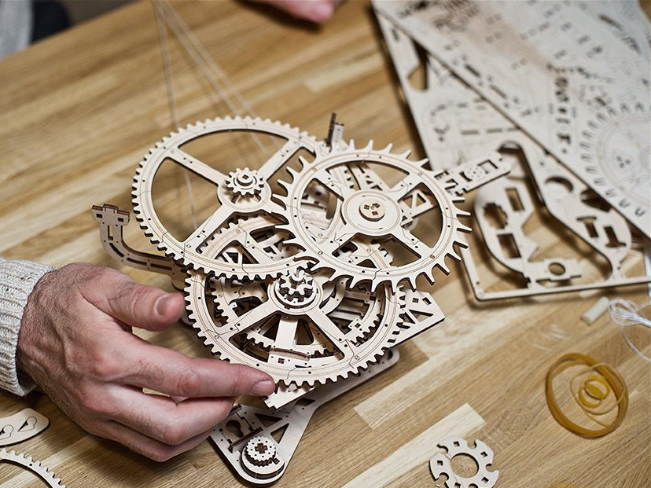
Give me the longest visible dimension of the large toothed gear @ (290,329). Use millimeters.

It measures roughly 128 mm.

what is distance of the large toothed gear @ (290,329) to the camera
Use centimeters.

Approximately 66.9 cm.

